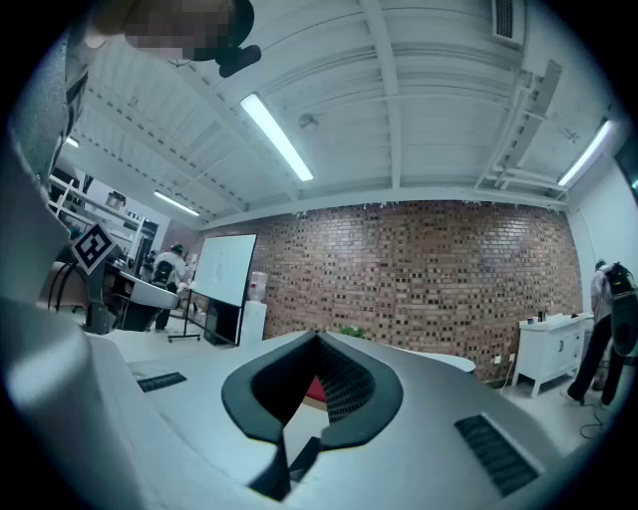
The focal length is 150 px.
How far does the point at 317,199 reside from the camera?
2706 millimetres

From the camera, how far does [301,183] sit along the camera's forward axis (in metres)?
2.751

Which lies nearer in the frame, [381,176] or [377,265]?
[377,265]

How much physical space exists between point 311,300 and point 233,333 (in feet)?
4.644

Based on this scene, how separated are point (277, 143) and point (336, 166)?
1.079 metres

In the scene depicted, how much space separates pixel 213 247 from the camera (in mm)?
2172

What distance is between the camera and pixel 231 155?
82.91 inches

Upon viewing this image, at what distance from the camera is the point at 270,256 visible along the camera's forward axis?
107.54 inches

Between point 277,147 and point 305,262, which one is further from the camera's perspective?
point 305,262

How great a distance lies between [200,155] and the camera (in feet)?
6.586

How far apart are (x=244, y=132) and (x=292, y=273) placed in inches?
88.17

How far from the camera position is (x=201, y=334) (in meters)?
2.395

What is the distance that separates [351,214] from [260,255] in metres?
1.850

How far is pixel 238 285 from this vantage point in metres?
1.758

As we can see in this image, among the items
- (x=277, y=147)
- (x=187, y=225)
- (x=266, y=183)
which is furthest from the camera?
(x=187, y=225)

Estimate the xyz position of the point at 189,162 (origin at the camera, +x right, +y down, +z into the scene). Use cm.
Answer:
(-242.7, -175.2, 212.0)

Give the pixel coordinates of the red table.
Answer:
(314, 387)

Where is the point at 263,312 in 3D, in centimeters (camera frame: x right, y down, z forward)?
(-84.2, 94.1, 225.4)
